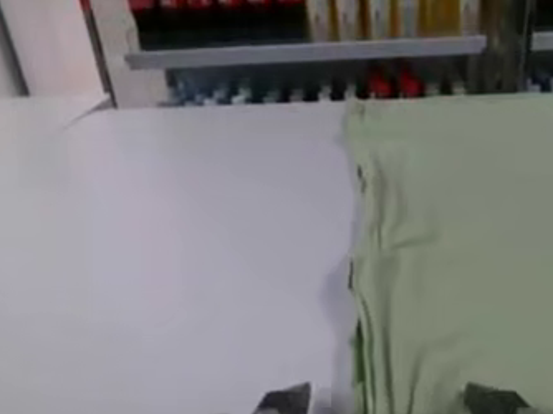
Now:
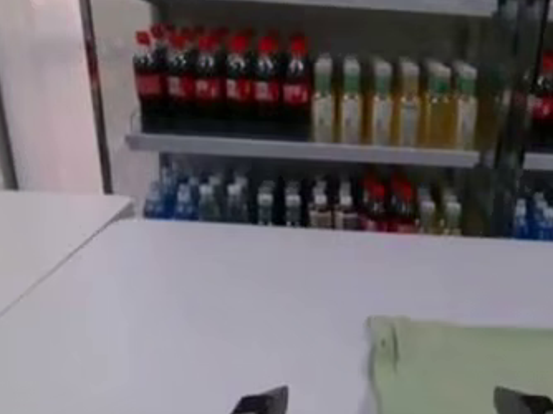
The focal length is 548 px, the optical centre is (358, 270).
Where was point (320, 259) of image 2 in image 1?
[285, 127]
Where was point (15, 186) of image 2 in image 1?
hidden
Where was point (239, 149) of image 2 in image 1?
[238, 58]
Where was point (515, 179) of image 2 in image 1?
[527, 64]
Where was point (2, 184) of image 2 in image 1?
hidden
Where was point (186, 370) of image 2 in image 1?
[135, 220]
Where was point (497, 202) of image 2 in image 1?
[506, 88]
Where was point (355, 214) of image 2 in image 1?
hidden
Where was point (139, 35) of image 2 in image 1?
out of view
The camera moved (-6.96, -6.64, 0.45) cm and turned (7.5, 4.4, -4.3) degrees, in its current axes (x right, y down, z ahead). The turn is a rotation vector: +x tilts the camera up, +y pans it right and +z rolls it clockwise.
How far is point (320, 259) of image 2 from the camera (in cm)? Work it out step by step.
Match in image 1: (285, 127)
Lens distortion: small
With the camera's turn undone = (285, 127) rotated by (-7.5, -4.4, 4.3) degrees = (252, 194)
Parallax in x = 252 − 320 = -68 px
Pixels from centre = 252 − 358 = -106 px
Depth = (focal length × move right − pixels from centre × move ahead) ÷ parallax = (548 × (-6.96) − (-106) × 0.45) ÷ (-68) = (-3814.08 − (-47.7)) ÷ (-68) = -3766.38 ÷ (-68) = 55.4 cm
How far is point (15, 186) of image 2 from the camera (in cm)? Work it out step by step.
Match in image 1: hidden, so can't triangulate
Depth by eye ≈ 209.1 cm
